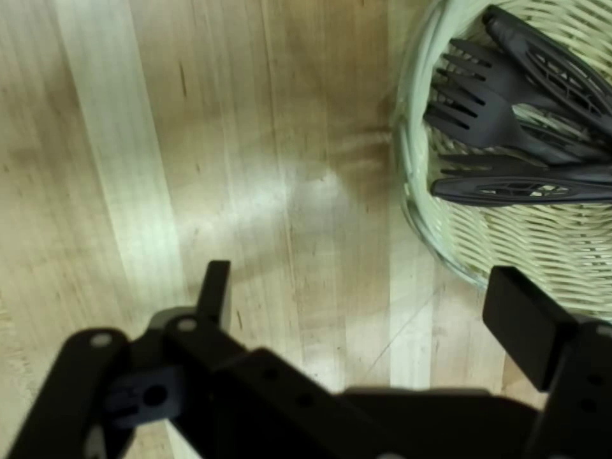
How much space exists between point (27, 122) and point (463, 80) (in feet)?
0.586

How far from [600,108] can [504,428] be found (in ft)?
0.618

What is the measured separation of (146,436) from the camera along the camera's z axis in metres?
0.247

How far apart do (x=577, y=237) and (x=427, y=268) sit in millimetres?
87

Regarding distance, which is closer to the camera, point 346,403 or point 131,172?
point 346,403

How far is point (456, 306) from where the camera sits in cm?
27.6

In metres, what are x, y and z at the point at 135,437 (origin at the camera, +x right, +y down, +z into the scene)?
(-0.091, 0.112, 0.245)

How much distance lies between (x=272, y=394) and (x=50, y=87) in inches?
6.13

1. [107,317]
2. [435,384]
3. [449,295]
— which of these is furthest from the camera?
[435,384]

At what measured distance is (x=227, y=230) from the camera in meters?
0.217

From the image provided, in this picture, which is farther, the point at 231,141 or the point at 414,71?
the point at 231,141

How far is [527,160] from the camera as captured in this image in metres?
0.232

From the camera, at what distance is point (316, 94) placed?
206 mm

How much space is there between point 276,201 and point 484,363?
178 millimetres

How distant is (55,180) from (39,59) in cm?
4.7

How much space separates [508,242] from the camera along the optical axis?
0.779ft

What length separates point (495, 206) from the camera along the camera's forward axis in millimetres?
229

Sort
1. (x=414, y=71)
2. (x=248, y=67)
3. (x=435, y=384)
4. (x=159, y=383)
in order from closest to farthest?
(x=159, y=383), (x=414, y=71), (x=248, y=67), (x=435, y=384)

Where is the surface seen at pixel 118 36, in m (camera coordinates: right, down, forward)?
(-0.072, -0.075, 0.176)

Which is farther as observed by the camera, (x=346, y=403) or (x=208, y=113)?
(x=208, y=113)

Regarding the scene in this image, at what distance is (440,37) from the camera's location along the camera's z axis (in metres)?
0.155

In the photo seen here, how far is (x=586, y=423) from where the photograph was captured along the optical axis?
0.081 m

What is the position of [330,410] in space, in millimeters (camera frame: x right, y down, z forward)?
(4, 31, 80)
